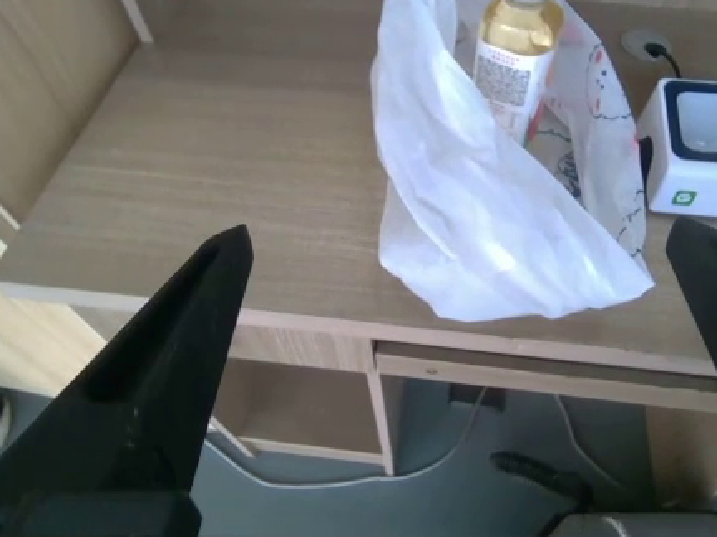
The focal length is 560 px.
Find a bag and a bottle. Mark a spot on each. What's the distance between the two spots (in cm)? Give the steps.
Bag: pixel (515, 229), depth ≈ 39.0 cm
Bottle: pixel (523, 20), depth ≈ 41.4 cm
Difference across the image ≈ 15.9 cm
Depth difference = 41.4 - 39.0 = 2.4 cm
Straight-line distance = √(difference across the image² + depth difference²) = √(15.9² + 2.4²) = 16.1 cm
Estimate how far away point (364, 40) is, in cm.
63.8
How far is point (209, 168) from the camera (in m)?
0.522
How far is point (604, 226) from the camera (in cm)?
43.7
